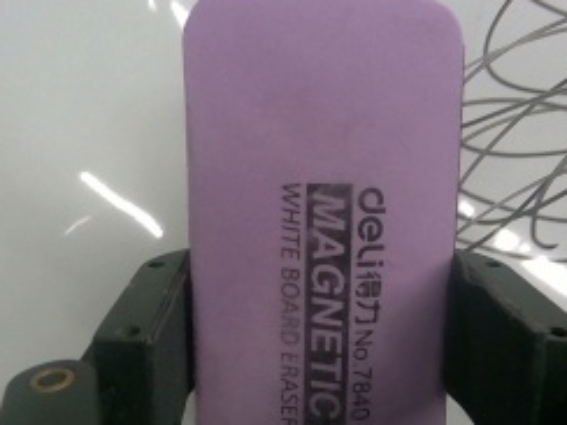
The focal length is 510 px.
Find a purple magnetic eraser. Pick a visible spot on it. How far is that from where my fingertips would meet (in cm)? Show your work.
Where the fingertips would meet: pixel (313, 289), depth: about 11.2 cm
Purple magnetic eraser: pixel (324, 70), depth: about 7.9 cm
Ahead = object depth - fingertip depth = 7.9 - 11.2 = -3.3 cm
Right of the fingertips: about -0.1 cm
Down from the fingertips: about -3.6 cm
Distance = sqrt(ahead^2 + right^2 + down^2) = sqrt((-3.3)^2 + (-0.1)^2 + (-3.6)^2) = 4.9 cm
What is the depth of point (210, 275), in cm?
8.5
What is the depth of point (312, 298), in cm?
8.5
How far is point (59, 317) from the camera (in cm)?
14.0
